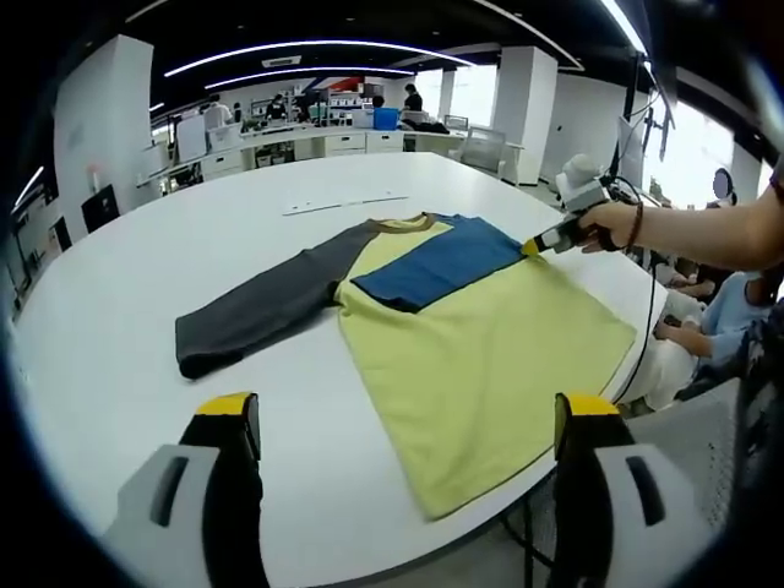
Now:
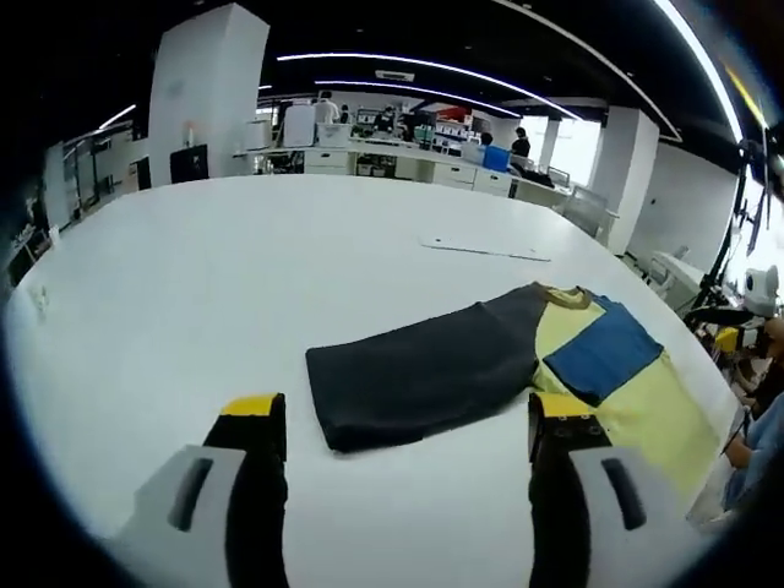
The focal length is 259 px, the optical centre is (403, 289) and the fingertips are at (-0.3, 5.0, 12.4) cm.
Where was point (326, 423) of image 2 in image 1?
[180, 362]
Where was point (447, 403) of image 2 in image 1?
[261, 327]
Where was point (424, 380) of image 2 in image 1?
[247, 315]
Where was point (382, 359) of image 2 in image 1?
[222, 310]
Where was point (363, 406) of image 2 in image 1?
[203, 343]
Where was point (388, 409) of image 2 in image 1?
[220, 341]
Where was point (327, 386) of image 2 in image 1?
[184, 338]
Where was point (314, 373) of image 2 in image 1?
[178, 333]
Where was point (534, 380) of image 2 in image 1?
[336, 298]
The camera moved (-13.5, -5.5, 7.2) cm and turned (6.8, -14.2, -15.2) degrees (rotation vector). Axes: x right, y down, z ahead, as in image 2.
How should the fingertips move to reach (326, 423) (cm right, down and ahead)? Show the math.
In image 1: (180, 362)
Lens distortion: too large to triangulate
Depth by eye: about 16.1 cm
Right of the camera: about -5.5 cm
Down from the camera: about 9.6 cm
From the fingertips = (right, down, depth) - fingertips = (-5.5, 9.6, 16.1) - (-0.3, 5.0, 12.4) = (-5.2, 4.6, 3.7) cm
Would closing now pinch that exact spot? no
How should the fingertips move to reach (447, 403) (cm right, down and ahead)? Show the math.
In image 1: (261, 327)
Lens distortion: too large to triangulate
Depth by eye: about 19.5 cm
Right of the camera: about 3.6 cm
Down from the camera: about 9.3 cm
From the fingertips = (right, down, depth) - fingertips = (3.6, 9.3, 19.5) - (-0.3, 5.0, 12.4) = (3.9, 4.3, 7.1) cm
Would closing now pinch that exact spot? no
